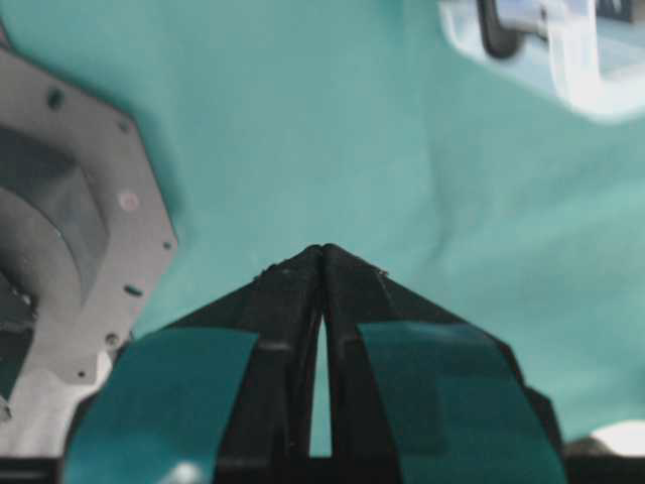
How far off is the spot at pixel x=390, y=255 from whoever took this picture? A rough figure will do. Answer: Measured from the camera, the spot at pixel x=390, y=255 is 0.48 meters away.
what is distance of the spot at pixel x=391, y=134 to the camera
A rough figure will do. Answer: The spot at pixel x=391, y=134 is at a depth of 0.44 meters.
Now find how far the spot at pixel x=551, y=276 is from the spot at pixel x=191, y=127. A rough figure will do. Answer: distance from the spot at pixel x=191, y=127 to the spot at pixel x=551, y=276 is roughly 0.30 meters
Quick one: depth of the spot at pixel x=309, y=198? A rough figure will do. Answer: In camera coordinates, the spot at pixel x=309, y=198 has a depth of 0.45 meters.
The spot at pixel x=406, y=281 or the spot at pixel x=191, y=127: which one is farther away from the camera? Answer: Comparing the spot at pixel x=191, y=127 and the spot at pixel x=406, y=281, the more distant object is the spot at pixel x=406, y=281.
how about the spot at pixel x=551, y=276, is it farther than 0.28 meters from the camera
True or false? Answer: True
